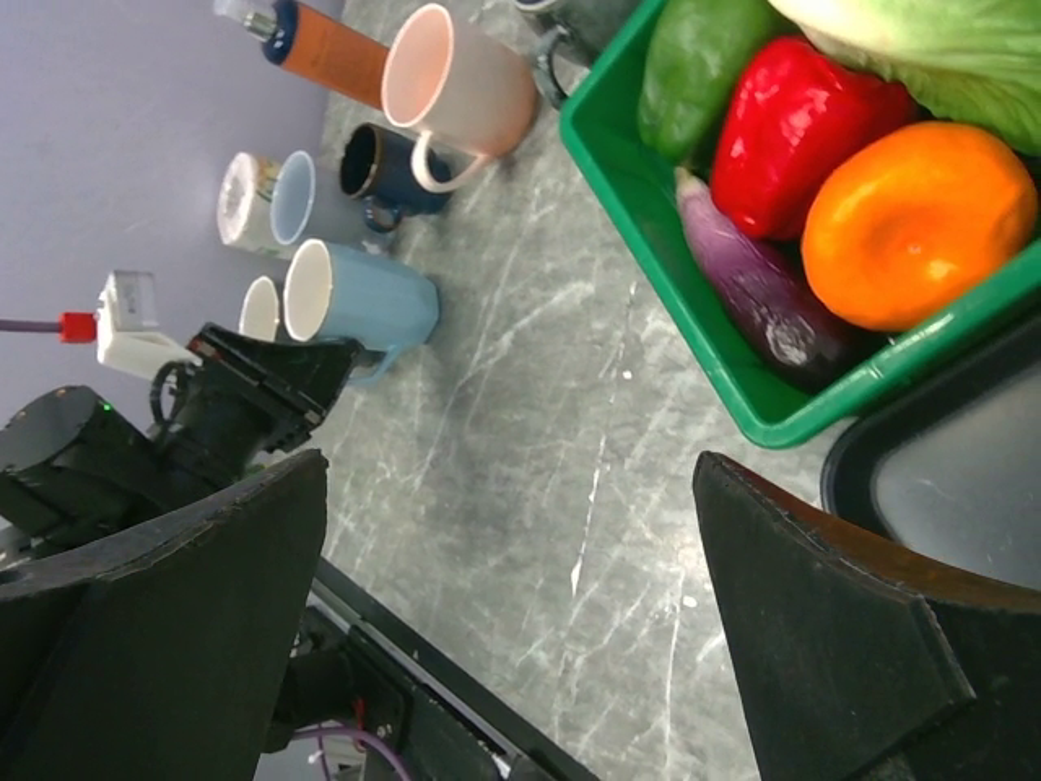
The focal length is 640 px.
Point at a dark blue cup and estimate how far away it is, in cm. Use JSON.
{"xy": [378, 178], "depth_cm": 51.3}
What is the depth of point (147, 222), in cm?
68.4
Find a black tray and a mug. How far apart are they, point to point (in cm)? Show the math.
Black tray: at (937, 472), depth ~ 28.5 cm
Mug: at (345, 293), depth ~ 48.4 cm
Offset across the image ~ 34.2 cm
Depth offset = 48.4 - 28.5 = 19.9 cm
Distance = sqrt(offset across the image**2 + depth offset**2) = sqrt(34.2**2 + 19.9**2) = 39.6 cm
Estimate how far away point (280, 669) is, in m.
0.121
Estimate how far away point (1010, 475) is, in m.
0.266
